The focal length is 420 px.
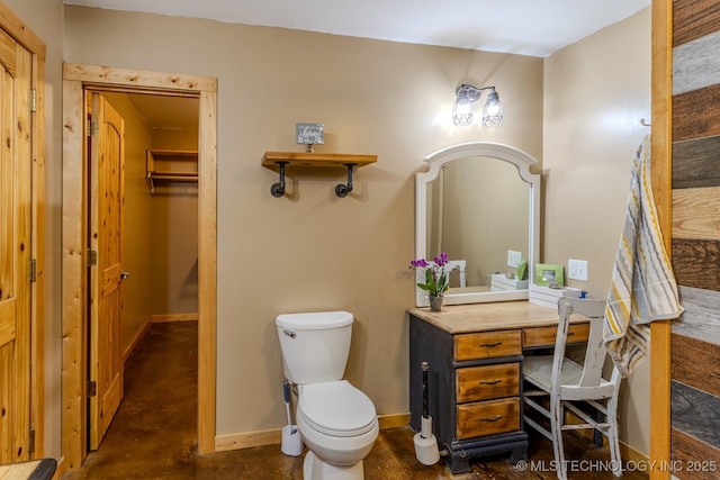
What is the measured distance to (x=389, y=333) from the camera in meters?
2.69

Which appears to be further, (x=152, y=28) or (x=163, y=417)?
(x=163, y=417)

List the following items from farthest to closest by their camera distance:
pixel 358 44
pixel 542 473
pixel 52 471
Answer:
pixel 358 44 > pixel 542 473 > pixel 52 471

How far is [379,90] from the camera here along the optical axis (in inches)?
103

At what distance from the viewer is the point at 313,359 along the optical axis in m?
2.29

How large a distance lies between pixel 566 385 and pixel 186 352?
3.38 meters

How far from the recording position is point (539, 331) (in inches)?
90.9

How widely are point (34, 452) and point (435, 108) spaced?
9.01 ft

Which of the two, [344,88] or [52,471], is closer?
[52,471]

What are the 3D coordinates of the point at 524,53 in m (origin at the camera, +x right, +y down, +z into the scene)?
(1.11, -1.26, 2.86)

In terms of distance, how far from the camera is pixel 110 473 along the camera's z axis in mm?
2182

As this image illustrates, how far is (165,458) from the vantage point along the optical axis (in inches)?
92.0

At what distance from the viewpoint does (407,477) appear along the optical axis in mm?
2172

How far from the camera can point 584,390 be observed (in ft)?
6.98

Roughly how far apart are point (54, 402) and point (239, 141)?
1622mm

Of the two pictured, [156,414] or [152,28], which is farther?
[156,414]

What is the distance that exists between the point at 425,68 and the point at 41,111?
208 centimetres

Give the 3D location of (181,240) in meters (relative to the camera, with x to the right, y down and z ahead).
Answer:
(-2.26, 0.00, 5.38)

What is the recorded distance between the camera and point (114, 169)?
2.78 metres

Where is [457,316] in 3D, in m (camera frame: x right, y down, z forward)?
(0.57, 0.44, 2.46)

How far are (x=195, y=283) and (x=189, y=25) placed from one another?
3.74 meters

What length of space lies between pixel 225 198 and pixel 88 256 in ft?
2.63

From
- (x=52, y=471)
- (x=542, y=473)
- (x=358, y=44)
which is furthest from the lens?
(x=358, y=44)
